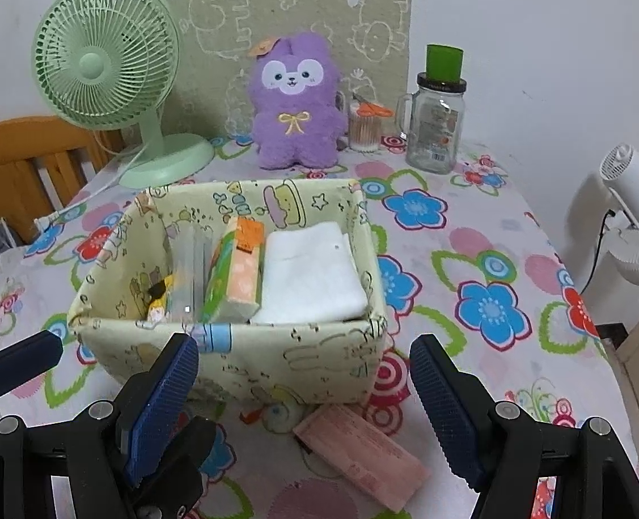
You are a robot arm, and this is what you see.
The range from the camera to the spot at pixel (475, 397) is 81 mm.
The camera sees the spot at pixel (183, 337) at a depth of 109 mm.
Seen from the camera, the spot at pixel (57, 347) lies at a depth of 130 mm.
